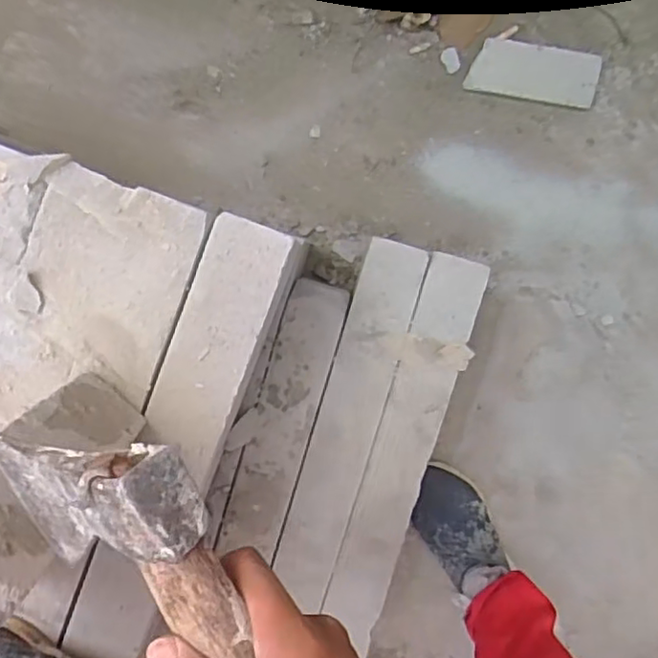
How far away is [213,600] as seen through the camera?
27.0cm

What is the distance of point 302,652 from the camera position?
267 mm

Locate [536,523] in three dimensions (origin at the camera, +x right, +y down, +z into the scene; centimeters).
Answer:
(32.4, 30.4, 100.2)

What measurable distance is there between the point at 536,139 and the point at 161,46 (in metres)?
0.57

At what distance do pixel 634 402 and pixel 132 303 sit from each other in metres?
0.77

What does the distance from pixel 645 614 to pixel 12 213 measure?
1073 mm

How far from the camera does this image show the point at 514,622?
2.559 ft

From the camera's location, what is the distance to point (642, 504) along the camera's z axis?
1.01 m

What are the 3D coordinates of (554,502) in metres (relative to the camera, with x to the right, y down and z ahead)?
(0.353, 0.272, 1.002)

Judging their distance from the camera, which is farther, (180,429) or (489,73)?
(489,73)

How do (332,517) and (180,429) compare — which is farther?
(332,517)

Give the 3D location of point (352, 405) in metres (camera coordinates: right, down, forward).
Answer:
(0.029, 0.095, 0.800)

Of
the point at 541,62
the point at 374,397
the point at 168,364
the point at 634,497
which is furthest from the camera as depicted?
the point at 634,497

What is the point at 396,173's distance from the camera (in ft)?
3.12

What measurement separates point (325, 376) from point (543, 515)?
1.513ft

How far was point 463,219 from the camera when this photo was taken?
95.4cm

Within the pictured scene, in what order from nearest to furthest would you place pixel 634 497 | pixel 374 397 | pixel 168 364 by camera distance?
pixel 168 364, pixel 374 397, pixel 634 497

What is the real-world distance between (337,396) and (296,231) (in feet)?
0.95

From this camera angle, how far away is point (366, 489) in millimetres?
808

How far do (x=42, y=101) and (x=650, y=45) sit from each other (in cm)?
89.7

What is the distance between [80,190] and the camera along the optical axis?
58.1 cm

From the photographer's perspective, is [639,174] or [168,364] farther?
[639,174]

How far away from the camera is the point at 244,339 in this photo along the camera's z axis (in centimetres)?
59.4
